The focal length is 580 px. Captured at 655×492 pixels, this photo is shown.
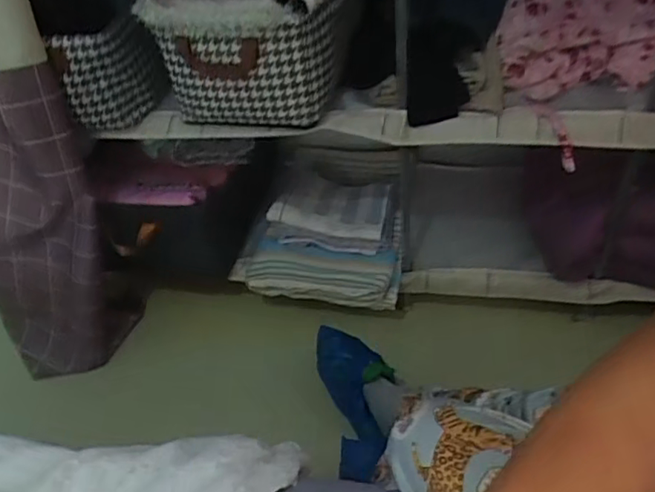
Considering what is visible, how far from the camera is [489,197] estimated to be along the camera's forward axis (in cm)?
144.3

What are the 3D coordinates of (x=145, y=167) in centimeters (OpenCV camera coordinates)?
(-38.5, -16.6, 123.1)

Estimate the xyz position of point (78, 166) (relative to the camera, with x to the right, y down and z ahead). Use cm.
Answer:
(-44.1, -14.1, 102.7)

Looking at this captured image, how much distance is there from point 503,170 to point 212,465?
1.19 m

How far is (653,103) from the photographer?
0.98 metres

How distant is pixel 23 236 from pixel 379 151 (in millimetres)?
888

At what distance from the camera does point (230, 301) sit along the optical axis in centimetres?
149.4

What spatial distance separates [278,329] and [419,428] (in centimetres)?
101.9

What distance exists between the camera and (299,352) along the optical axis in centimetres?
159.9

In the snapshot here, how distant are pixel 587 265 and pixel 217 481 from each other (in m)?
0.93

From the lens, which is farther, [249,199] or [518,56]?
[249,199]

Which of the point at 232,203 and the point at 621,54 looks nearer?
the point at 621,54

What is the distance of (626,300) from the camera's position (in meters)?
1.23

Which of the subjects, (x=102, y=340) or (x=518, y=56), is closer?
(x=518, y=56)

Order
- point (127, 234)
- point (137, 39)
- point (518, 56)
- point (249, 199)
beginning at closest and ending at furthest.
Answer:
1. point (137, 39)
2. point (518, 56)
3. point (127, 234)
4. point (249, 199)

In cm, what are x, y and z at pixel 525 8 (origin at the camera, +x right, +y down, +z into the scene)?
(37.0, -44.4, 108.5)

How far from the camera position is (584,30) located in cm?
105.1

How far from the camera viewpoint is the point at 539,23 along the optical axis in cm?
107.0

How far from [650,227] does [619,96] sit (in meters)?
0.26

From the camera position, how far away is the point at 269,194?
1.50m

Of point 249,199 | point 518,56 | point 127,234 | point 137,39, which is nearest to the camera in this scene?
point 137,39

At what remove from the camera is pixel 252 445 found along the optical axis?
626mm

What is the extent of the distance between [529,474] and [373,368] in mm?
738
